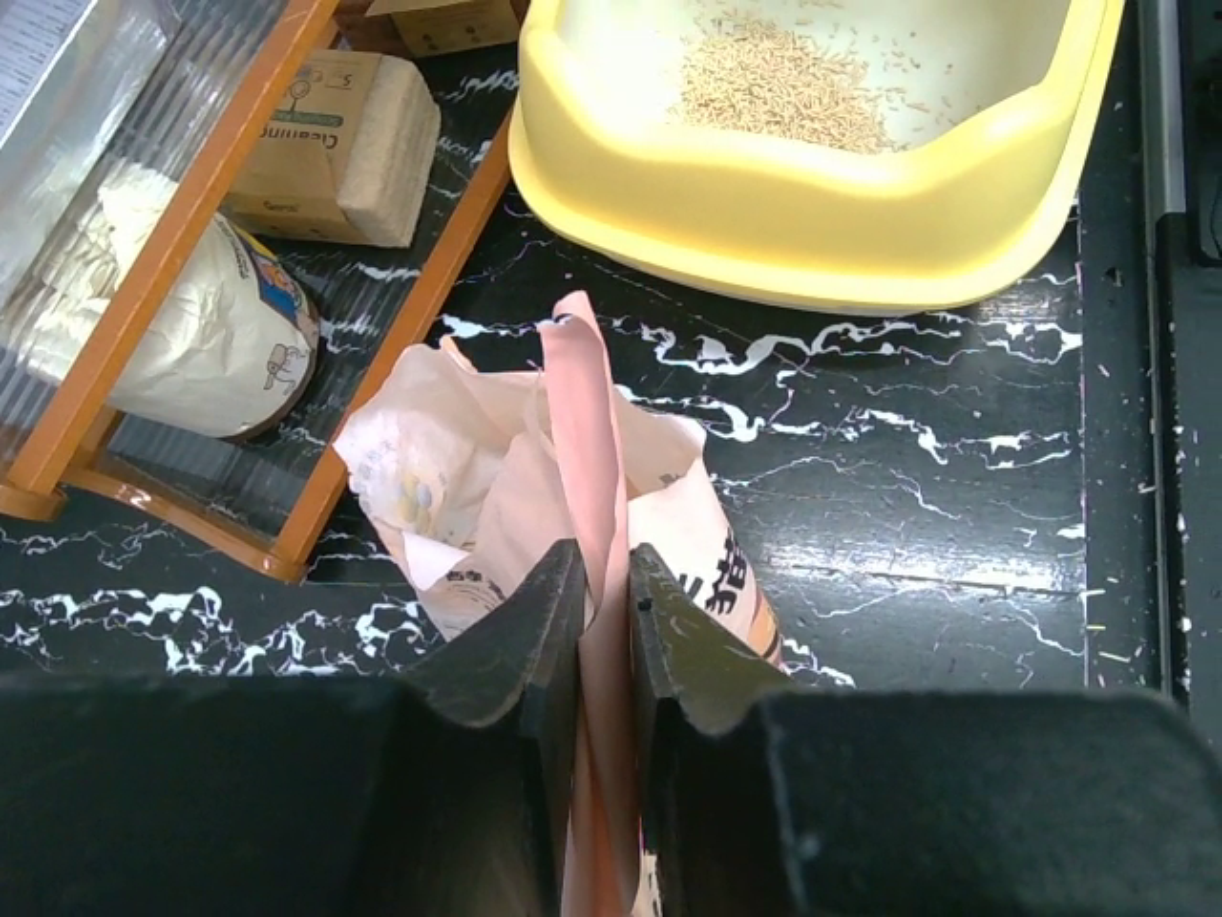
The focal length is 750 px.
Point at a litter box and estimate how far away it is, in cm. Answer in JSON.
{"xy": [986, 86], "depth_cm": 43.3}
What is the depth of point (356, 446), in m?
0.233
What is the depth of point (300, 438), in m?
0.469
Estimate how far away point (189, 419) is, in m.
0.401
